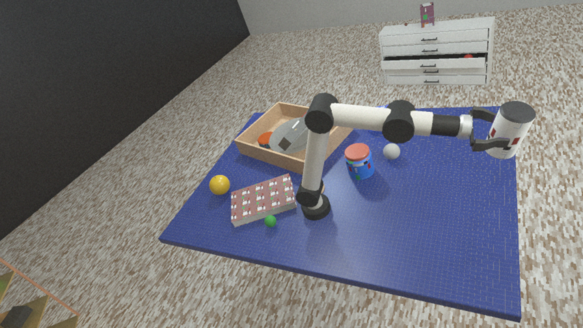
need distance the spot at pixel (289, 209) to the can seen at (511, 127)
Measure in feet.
2.3
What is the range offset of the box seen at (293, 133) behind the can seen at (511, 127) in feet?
2.0
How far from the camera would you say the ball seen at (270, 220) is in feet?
3.7
